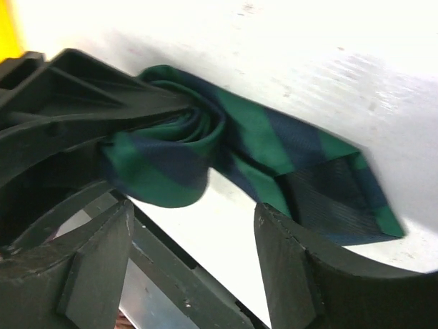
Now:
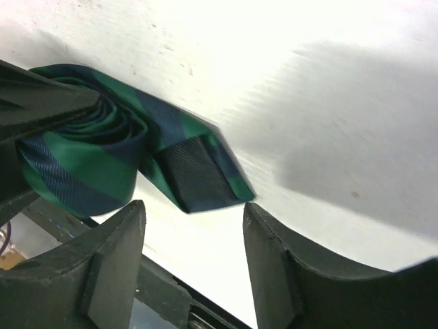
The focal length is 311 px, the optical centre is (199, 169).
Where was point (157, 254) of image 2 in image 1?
[229, 278]
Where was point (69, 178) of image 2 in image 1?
moved
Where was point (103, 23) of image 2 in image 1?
[265, 36]
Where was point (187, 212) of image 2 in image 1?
hidden
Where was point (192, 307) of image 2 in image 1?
out of view
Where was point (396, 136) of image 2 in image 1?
out of view
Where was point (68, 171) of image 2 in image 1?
moved
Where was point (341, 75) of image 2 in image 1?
out of view
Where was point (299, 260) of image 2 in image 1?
on the gripper
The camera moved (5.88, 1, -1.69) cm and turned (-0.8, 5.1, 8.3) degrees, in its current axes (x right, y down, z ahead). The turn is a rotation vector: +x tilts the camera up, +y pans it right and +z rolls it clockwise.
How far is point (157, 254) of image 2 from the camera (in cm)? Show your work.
In image 1: (229, 278)
Lens distortion: small
Corrected for the turn = (229, 278) rotated by (0.8, -5.1, -8.3) degrees = (216, 269)
Disparity in x = 216 - 157 = 59 px
Pixels from centre = 216 - 199 = 17 px
Depth = (focal length * move right - pixels from centre * move ahead) / disparity = (311 * 5.88 - 17 * (-1.69)) / 59 = (1828.68 - (-28.73)) / 59 = 1857.41 / 59 = 31.5 cm
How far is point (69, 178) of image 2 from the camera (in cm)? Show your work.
In image 1: it moved, so can't triangulate
Estimated depth ≈ 16.2 cm
